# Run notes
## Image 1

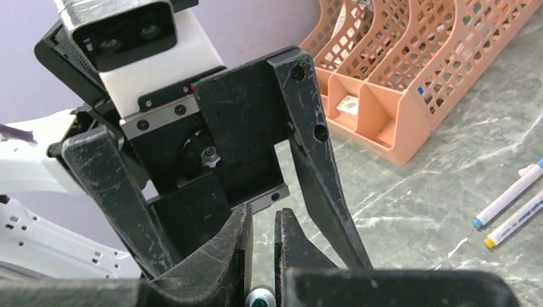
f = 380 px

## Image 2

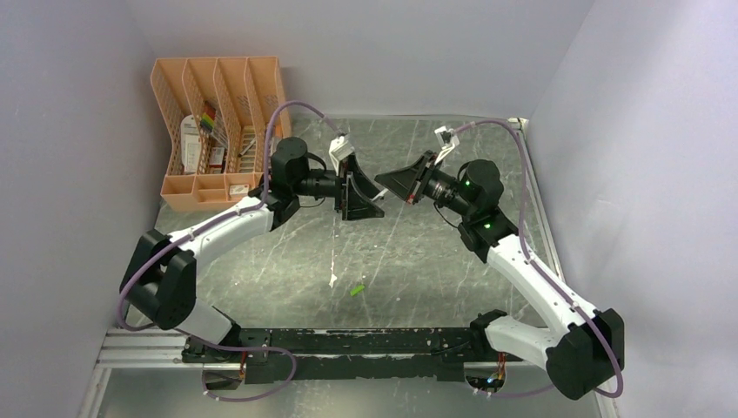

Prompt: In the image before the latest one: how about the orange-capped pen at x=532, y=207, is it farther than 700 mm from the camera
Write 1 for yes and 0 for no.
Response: 0

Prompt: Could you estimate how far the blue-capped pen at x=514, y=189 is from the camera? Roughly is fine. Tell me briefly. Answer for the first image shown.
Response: 398 mm from the camera.

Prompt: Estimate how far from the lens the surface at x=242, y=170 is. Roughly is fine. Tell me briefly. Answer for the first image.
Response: It's roughly 216 mm from the lens.

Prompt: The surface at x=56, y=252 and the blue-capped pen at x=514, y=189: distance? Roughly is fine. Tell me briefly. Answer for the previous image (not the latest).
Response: Looks like 541 mm.

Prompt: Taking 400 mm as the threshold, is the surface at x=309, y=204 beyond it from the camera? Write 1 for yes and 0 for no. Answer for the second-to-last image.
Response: 0

